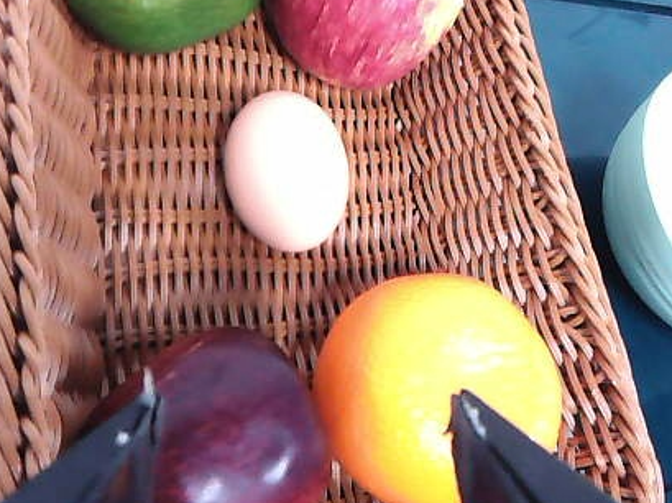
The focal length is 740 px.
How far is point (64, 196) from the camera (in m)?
0.224
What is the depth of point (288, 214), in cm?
25.3
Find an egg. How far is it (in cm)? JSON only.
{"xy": [286, 175], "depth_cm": 25.4}
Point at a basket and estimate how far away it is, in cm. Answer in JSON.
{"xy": [119, 252], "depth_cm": 25.6}
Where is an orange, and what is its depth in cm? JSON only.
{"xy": [426, 336], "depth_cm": 22.4}
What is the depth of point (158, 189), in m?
0.270
